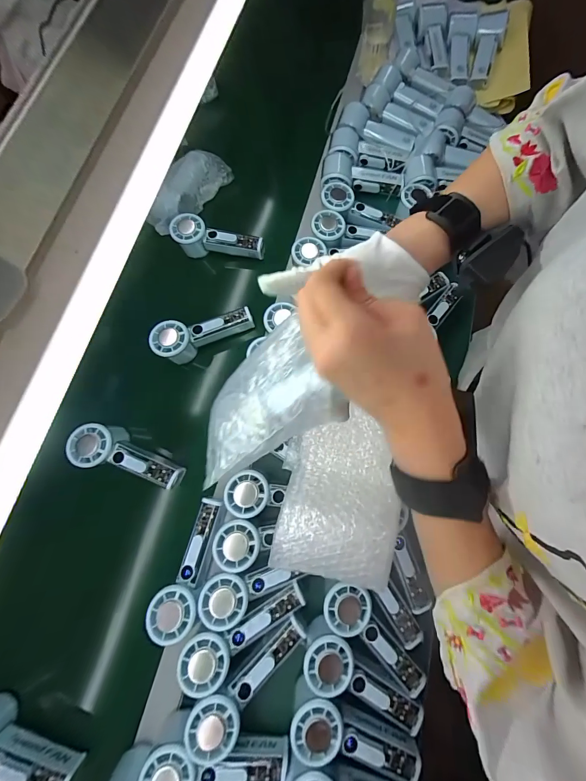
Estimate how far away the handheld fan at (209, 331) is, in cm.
52.0
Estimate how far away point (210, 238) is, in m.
0.54
